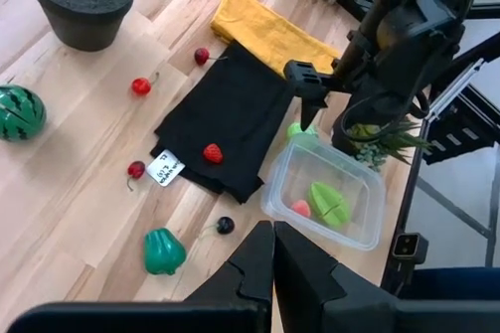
the striped green ball at <11, 109> sideways correction:
left 0.260 m
end effector lateral offset to the red berry at <141, 84>:
left 0.158 m
lateral move to align with the white tag at <165, 167>:
left 0.125 m
lateral and vertical fingertip move to the green pepper at <165, 253>:
left 0.109 m and down 0.154 m
